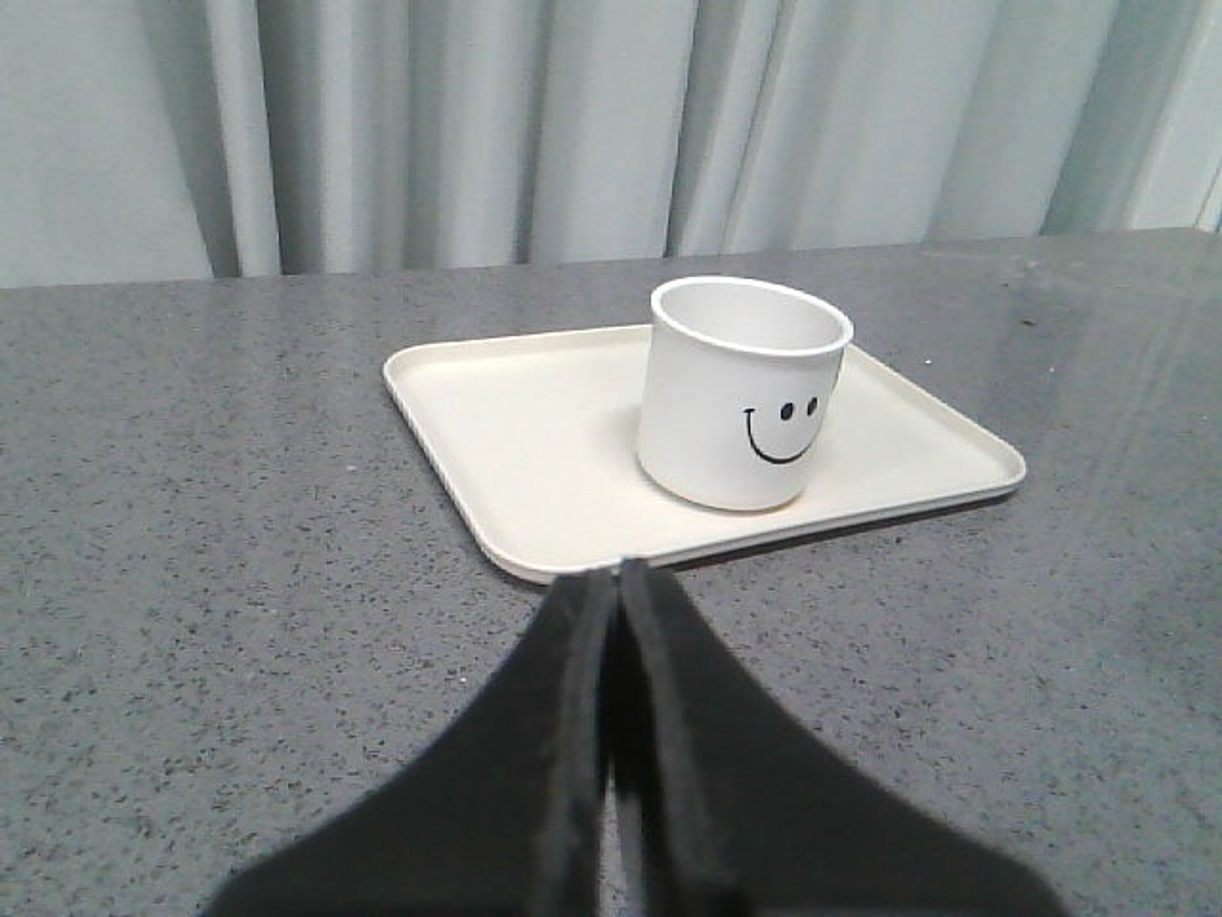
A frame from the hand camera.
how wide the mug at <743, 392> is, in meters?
0.084 meters
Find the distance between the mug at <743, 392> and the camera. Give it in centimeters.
40.2 centimeters
